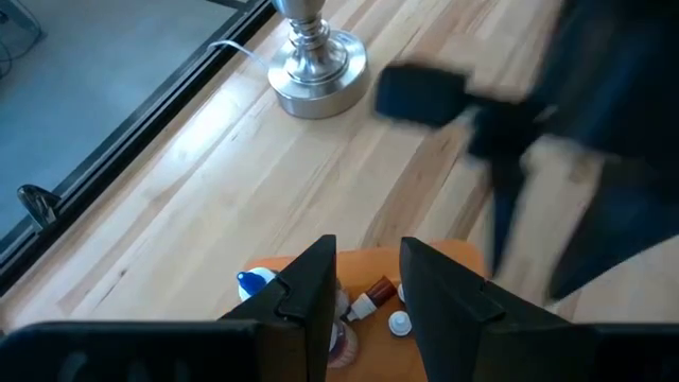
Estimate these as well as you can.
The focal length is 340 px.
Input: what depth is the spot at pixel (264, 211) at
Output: 38.3 centimeters
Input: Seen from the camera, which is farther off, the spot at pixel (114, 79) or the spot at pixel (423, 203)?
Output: the spot at pixel (114, 79)
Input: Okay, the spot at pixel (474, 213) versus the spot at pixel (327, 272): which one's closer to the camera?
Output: the spot at pixel (327, 272)
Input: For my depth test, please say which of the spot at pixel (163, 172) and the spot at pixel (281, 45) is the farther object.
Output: the spot at pixel (281, 45)
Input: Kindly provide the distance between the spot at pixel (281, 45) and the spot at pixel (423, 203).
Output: 33.6 centimeters
